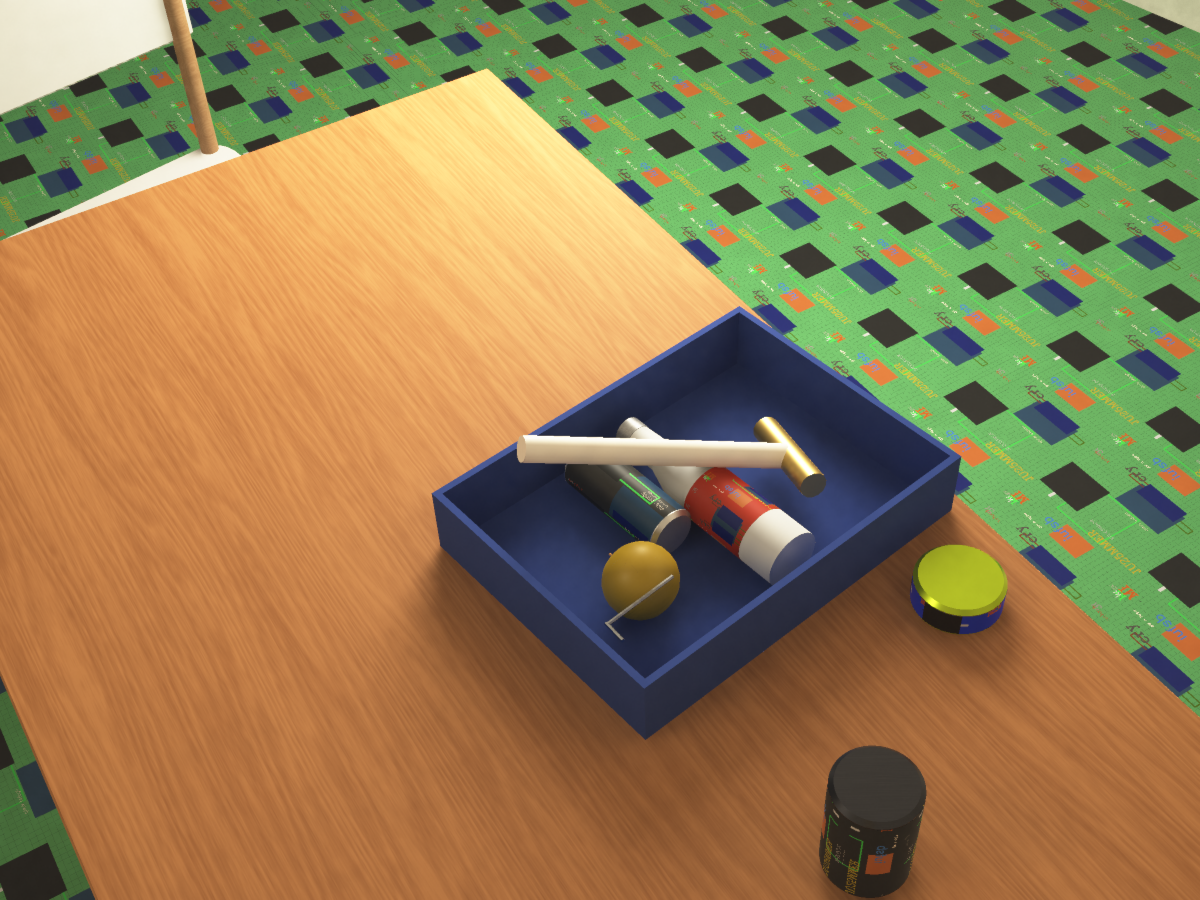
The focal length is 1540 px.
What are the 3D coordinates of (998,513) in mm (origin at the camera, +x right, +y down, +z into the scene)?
(634, 101, 2452)

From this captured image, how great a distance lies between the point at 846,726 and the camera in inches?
52.53

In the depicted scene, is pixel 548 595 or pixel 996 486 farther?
pixel 996 486

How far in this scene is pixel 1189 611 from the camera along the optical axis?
2301mm

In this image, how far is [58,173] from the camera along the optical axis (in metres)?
3.211

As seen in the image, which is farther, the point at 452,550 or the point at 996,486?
the point at 996,486

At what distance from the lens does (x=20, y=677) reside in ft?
4.604

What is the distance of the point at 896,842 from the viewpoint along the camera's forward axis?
116.0 cm

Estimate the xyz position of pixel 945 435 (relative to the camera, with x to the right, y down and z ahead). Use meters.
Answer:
(0.578, -0.024, 2.579)

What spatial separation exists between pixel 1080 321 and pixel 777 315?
1.777 ft

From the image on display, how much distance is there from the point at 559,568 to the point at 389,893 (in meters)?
0.359

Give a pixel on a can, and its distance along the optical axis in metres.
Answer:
(958,589), 1.392 metres

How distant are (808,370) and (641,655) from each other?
363 mm

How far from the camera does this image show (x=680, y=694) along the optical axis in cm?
132.9

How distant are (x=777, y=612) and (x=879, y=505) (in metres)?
0.203

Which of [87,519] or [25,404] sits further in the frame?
[25,404]

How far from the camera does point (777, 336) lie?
1.583m

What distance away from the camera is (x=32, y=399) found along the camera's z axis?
1.667m
